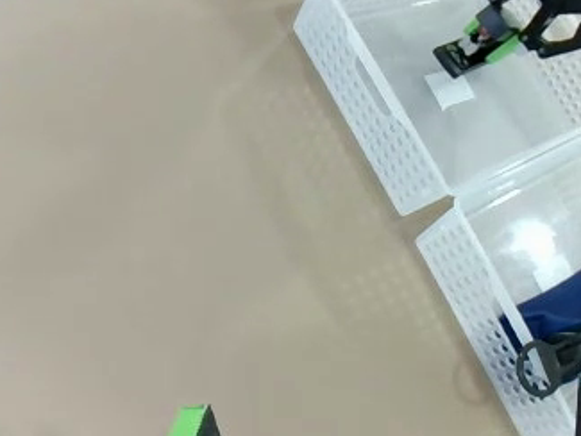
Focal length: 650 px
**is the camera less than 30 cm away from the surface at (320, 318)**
no

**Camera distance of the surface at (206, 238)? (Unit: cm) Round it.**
I'd say 45 cm.

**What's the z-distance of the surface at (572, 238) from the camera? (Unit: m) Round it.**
About 0.60 m from the camera.

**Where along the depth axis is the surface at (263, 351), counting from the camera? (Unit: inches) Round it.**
The surface at (263, 351) sits about 17 in away.

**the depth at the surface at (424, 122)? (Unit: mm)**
The depth is 571 mm.

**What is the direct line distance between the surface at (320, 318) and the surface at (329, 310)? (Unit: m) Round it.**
I get 0.01 m.

